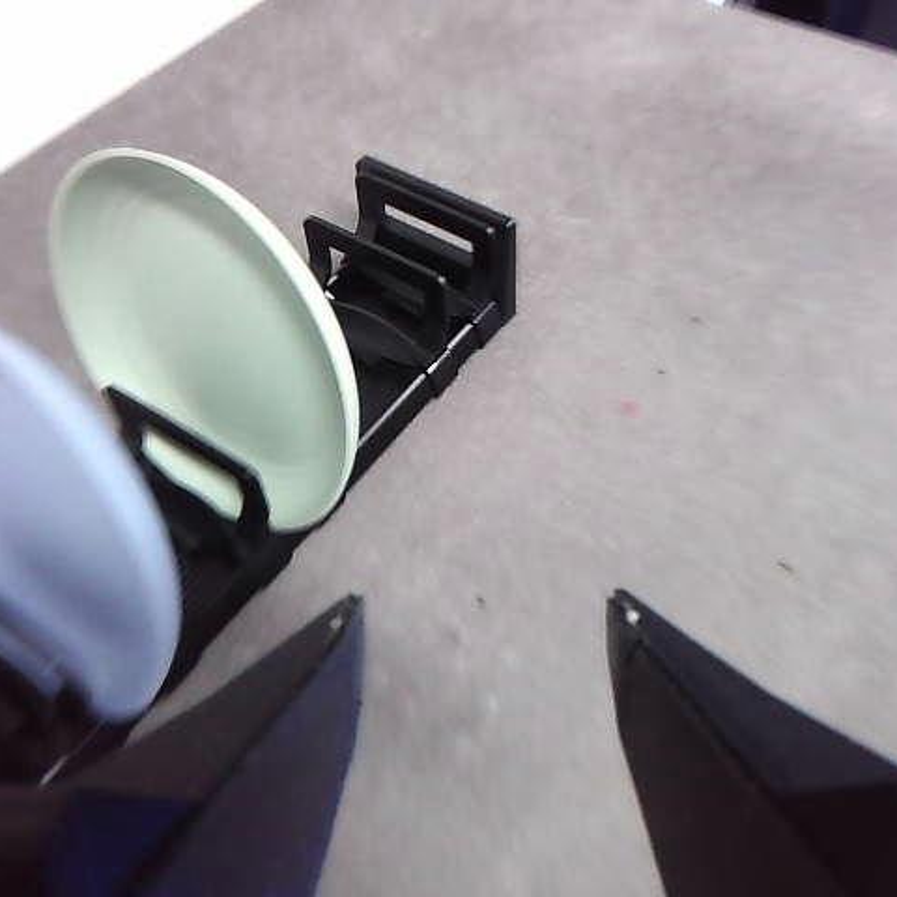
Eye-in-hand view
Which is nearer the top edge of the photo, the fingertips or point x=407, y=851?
the fingertips
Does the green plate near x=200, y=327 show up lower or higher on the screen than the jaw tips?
higher
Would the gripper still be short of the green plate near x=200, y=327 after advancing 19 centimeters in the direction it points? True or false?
true
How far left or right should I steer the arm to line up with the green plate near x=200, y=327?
14.9 centimeters to the left
